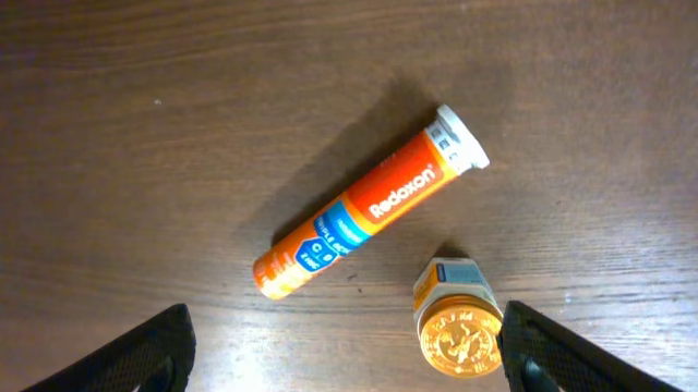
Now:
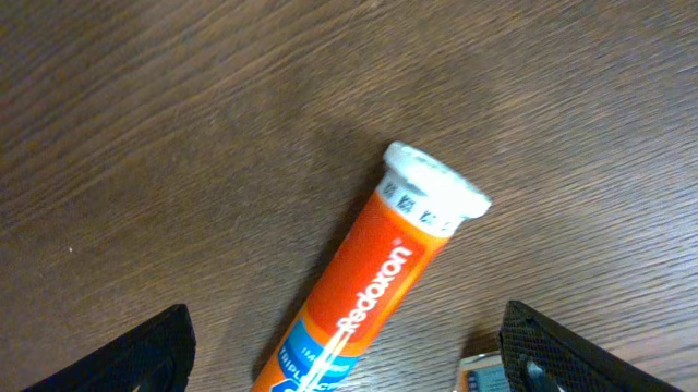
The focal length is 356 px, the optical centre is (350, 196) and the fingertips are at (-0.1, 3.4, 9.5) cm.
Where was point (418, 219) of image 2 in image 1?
[447, 156]
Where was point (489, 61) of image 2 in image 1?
[519, 74]
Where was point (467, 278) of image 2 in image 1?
[451, 210]
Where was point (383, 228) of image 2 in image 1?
[423, 154]
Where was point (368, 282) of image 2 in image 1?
[401, 186]
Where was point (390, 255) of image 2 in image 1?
[422, 173]
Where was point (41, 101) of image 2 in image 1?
out of view
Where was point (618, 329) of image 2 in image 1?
[527, 267]
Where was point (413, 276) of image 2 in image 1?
[428, 191]
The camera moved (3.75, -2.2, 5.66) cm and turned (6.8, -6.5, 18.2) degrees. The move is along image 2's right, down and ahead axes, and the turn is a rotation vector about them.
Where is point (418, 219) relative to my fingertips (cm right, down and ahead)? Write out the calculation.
Match in image 1: (447, 156)
Lens distortion: small
With the camera's turn undone = (447, 156) rotated by (-6.8, 6.5, -18.2) degrees = (479, 162)
Shift in x = 479 - 418 = 61 px
Pixels from centre = 479 - 350 = 129 px
Depth = (focal length * move right - pixels from centre * move ahead) / shift = (356 * 3.75 - 129 * 5.66) / 61 = (1335 - 730.14) / 61 = 604.86 / 61 = 9.9 cm
Right of the camera = (x - centre x) * depth / focal length = (418 - 350) * 9.9 / 356 = 1.9 cm
Down from the camera = (y - centre y) * depth / focal length = (219 - 196) * 9.9 / 356 = 0.6 cm
From the fingertips = (right, down, depth) - fingertips = (1.9, 0.6, 9.9) - (-0.1, 3.4, 9.5) = (2.0, -2.8, 0.4) cm
Is that point where the fingertips would close? no
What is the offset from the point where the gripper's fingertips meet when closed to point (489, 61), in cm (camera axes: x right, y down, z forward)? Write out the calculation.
Match in image 1: (519, 74)
Lens distortion: small
With the camera's turn undone = (519, 74) rotated by (-6.8, 6.5, -18.2) degrees = (520, 61)
Shift in x = 520 - 489 = 31 px
Pixels from centre = 520 - 350 = 170 px
Depth = (focal length * move right - pixels from centre * move ahead) / shift = (356 * 3.75 - 170 * 5.66) / 31 = (1335 - 962.2) / 31 = 372.8 / 31 = 12.0 cm
Right of the camera = (x - centre x) * depth / focal length = (489 - 350) * 12.0 / 356 = 4.7 cm
Down from the camera = (y - centre y) * depth / focal length = (61 - 196) * 12.0 / 356 = -4.6 cm
From the fingertips = (right, down, depth) - fingertips = (4.7, -4.6, 12.0) - (-0.1, 3.4, 9.5) = (4.8, -8.0, 2.5) cm
Is that point where the fingertips would close? no
